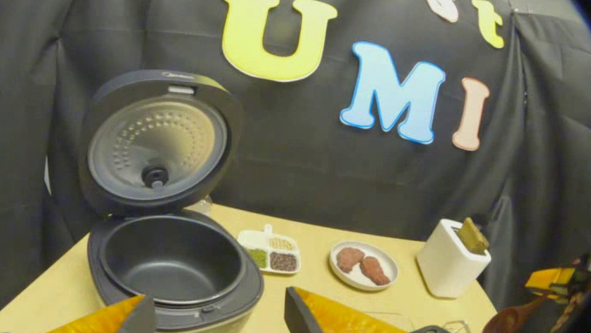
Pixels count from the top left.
The spot at 82,86: more than 50 centimeters from the lens or not? Yes or no? -> yes
Has the spot at 444,235 got more than 38 centimeters of space between it and the camera? Yes or no? -> yes
Which object lies further away from the lens, the spot at 226,278 or the spot at 238,18? Use a full sentence. -> When the spot at 226,278 and the spot at 238,18 are compared by camera distance, the farther is the spot at 238,18.
Depth of the spot at 24,213 from the viewer? Use a full sentence. -> The distance from the camera to the spot at 24,213 is 53.3 centimeters.
How far off is the spot at 24,213 from the spot at 82,86? Use a full sentence. -> The actual distance between the spot at 82,86 and the spot at 24,213 is close to 53.1 centimeters.
What's the camera's distance to the spot at 60,190? Use a full sentence. -> The image puts the spot at 60,190 at a depth of 71.4 centimeters.
